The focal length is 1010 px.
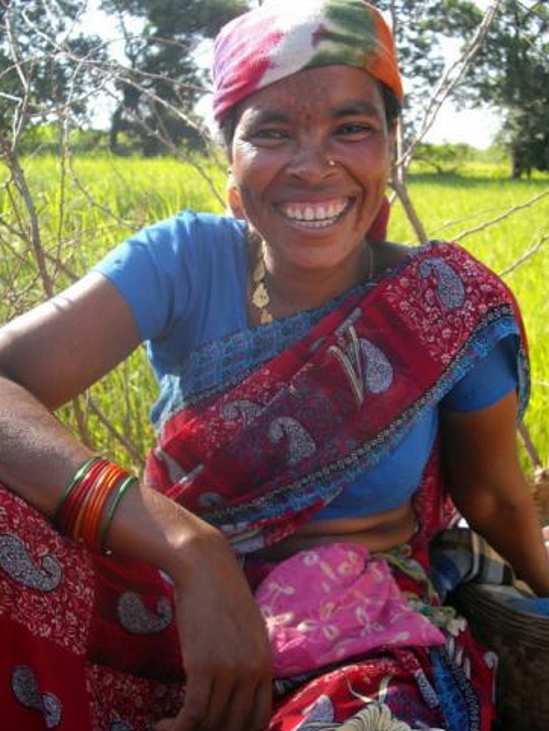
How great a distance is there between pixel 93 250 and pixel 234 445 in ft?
9.35

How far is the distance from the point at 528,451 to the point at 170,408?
149 cm

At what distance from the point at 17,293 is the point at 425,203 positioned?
1001 cm

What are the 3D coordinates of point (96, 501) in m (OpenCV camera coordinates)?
(-0.26, 0.20, 1.49)

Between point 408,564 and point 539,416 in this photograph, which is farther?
point 539,416

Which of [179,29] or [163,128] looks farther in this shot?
[179,29]

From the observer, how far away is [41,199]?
5048 millimetres

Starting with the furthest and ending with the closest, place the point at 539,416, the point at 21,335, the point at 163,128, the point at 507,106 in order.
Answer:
1. the point at 507,106
2. the point at 539,416
3. the point at 163,128
4. the point at 21,335

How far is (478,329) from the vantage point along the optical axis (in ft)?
6.00

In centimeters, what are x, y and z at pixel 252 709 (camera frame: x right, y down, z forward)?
(-3, 48, 141)

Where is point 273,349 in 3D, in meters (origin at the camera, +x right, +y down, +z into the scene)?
(0.00, -0.03, 1.83)

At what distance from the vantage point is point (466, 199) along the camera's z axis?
13674 mm

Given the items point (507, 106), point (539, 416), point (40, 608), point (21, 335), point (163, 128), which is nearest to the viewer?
point (40, 608)

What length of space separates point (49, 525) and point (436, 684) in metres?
0.68

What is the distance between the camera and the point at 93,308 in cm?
175

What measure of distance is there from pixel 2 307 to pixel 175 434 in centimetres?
195

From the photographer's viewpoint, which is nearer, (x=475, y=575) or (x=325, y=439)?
(x=325, y=439)

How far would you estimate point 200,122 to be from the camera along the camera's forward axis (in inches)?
119

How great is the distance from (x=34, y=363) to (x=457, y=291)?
30.0 inches

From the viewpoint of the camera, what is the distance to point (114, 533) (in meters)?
1.48

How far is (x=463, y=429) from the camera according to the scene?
1.93 m

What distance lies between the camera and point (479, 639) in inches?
82.3

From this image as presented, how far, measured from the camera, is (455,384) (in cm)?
187
